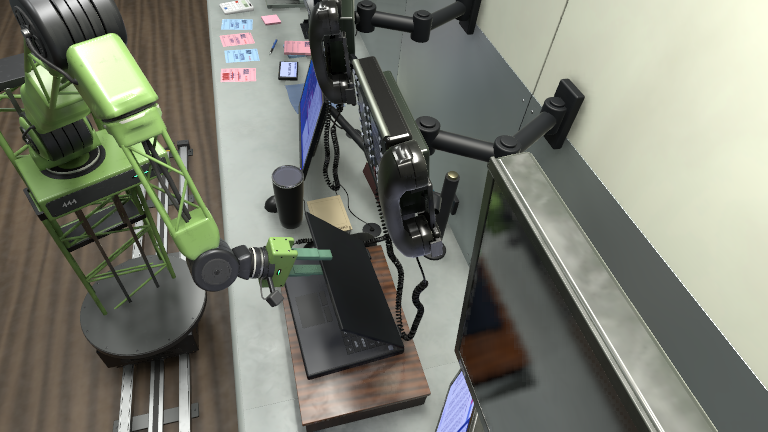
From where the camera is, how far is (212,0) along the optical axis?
7.901 ft

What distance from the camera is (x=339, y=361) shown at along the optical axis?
1.10 metres

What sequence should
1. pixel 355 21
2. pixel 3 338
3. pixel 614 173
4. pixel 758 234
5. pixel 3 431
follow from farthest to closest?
pixel 3 338
pixel 3 431
pixel 355 21
pixel 614 173
pixel 758 234

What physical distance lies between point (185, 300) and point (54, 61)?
1504 mm

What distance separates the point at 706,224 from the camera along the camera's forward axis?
2.123 ft

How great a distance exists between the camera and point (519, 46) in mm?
1018

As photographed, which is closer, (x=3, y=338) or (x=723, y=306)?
(x=723, y=306)

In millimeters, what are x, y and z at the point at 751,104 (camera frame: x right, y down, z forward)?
(432, -131, 567)

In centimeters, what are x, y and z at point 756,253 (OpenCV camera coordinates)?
(45.3, 4.6, 58.6)

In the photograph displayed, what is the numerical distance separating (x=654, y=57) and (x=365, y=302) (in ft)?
2.41

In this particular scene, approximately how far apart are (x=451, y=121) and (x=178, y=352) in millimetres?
1533

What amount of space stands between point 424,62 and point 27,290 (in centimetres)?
216.3

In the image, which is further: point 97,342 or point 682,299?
point 97,342

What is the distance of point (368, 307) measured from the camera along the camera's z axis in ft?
3.62

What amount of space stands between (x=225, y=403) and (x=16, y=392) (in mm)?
854

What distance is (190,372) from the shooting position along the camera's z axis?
82.53 inches

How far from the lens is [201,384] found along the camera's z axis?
2089mm

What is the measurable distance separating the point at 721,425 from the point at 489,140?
0.75m

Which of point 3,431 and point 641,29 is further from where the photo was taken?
point 3,431

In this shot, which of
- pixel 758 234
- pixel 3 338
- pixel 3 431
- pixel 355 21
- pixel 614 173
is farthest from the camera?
pixel 3 338

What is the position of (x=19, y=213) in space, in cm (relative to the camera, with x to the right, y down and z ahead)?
(-197.4, -1.4, 261.4)

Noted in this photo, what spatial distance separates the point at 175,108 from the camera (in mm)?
3335

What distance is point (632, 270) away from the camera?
79.0 centimetres
